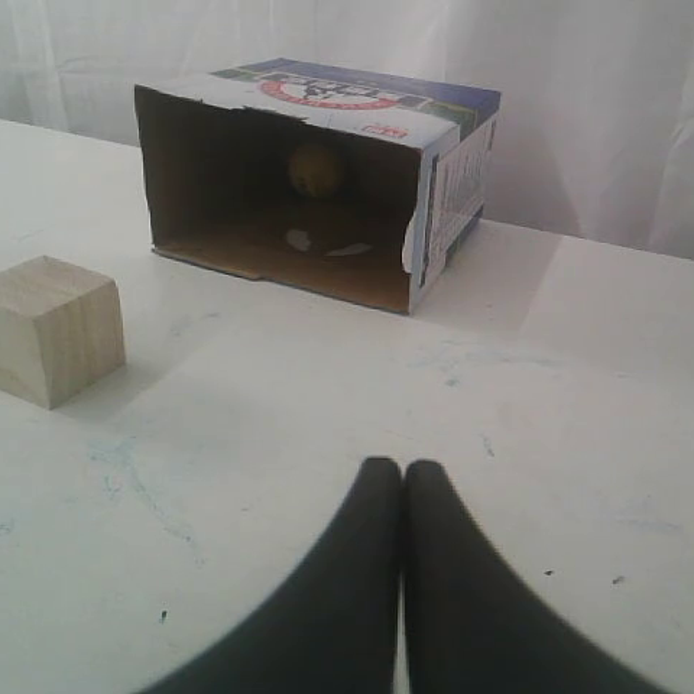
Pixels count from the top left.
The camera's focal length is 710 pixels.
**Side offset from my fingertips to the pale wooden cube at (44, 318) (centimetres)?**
left by 19.6 cm

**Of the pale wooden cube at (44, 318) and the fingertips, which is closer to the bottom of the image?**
the fingertips

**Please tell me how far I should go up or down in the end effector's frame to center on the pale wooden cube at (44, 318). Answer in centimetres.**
down by 6.9 cm

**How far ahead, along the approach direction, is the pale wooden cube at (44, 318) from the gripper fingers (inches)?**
10.9 in

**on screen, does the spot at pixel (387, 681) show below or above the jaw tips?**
below

